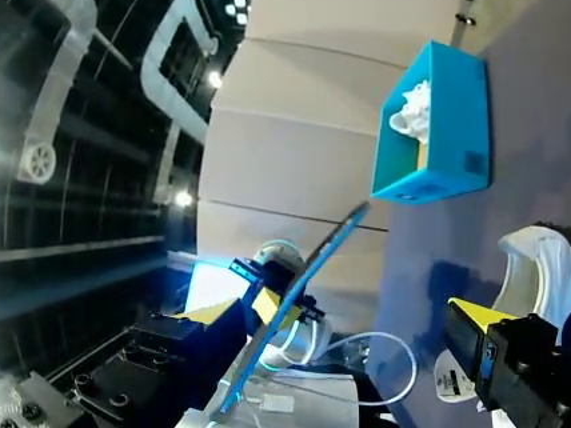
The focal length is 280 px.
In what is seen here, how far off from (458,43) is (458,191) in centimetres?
225.8

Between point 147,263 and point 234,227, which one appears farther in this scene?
point 147,263

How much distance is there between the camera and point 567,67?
0.666ft

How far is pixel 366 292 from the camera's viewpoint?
2.158 meters

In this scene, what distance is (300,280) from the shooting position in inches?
9.35

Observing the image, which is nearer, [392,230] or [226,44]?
[392,230]

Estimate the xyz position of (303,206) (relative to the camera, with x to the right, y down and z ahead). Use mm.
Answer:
(130, -58, 2033)

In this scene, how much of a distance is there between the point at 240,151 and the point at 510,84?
180.6 centimetres

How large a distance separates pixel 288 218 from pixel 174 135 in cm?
457.8

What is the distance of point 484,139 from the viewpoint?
1.384ft

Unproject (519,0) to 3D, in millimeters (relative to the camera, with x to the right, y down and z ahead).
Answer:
(1405, -1404, 917)

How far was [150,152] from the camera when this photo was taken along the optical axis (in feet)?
16.811

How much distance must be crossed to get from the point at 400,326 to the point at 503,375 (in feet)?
2.590

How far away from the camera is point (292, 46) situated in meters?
2.081

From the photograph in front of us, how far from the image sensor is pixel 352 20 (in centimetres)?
188.1

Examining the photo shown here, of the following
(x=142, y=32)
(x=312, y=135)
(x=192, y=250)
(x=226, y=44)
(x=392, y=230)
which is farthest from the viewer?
(x=192, y=250)

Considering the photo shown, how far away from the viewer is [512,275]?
248 millimetres
